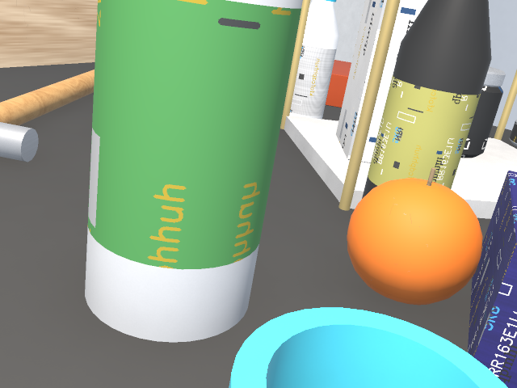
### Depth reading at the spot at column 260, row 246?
About 362 millimeters.

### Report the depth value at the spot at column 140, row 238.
About 238 millimeters.

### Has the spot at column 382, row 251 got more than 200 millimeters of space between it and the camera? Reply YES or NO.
YES.

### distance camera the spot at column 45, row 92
About 540 millimeters.

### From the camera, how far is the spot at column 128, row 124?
About 222 millimeters.

